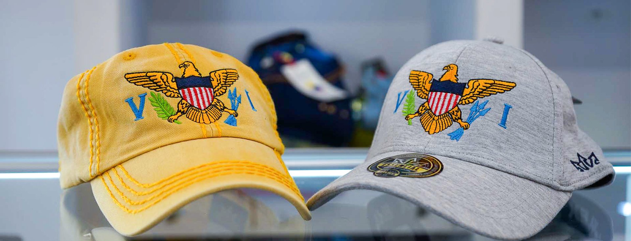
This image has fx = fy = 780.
- In this picture, how far from the camera is the cap brim near <189, 179>? Measure in centimeters.
- 59 cm
- In this picture, how far from the camera is the yellow baseball cap near <170, 133>? Measure in centimeters.
- 64 cm
- In this picture, how far from the camera is the price tag near <311, 81>? Measure in centimeters.
- 117 cm
- In this picture, how far from the camera is the surface at <113, 69>? Measure in centimeters.
- 67 cm
- In this picture, how far from the camera is the surface at <557, 63>? Measure in centimeters.
- 137 cm
- In this picture, how far from the camera is the surface at <619, 128>? Measure in centimeters.
- 136 cm
